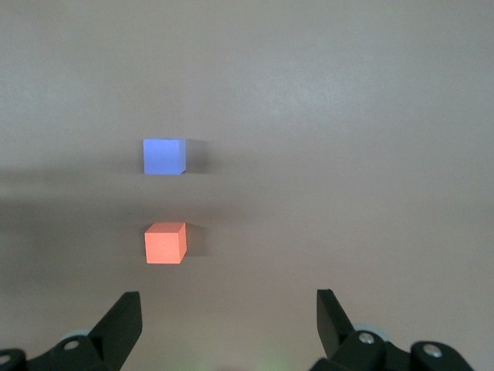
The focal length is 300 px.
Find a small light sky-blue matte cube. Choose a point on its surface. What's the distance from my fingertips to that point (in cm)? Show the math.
Where the fingertips would meet: at (229, 295), depth: about 16.4 cm
Small light sky-blue matte cube: at (164, 152), depth: about 50.2 cm
Forward = object depth - fingertip depth = 50.2 - 16.4 = 33.8 cm
Right of the fingertips: about -13.2 cm
Down from the fingertips: about -11.7 cm
Total distance = sqrt(forward^2 + right^2 + down^2) = sqrt(33.8^2 + (-13.2)^2 + (-11.7)^2) = 38.1 cm
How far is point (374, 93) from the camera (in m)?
0.537
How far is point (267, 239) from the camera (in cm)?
60.1
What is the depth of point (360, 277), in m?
0.619
